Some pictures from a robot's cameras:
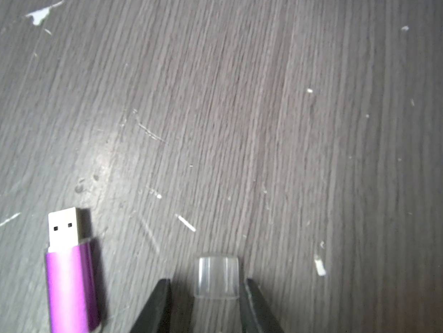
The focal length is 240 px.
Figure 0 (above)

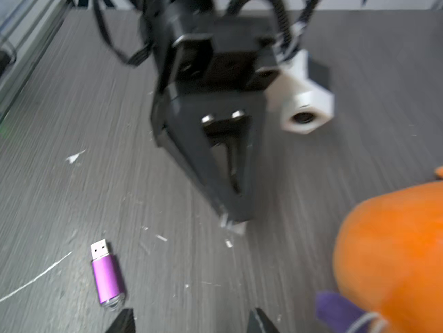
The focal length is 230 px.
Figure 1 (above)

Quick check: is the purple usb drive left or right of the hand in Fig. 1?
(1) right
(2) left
(2) left
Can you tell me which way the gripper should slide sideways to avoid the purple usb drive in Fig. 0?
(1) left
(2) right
(2) right
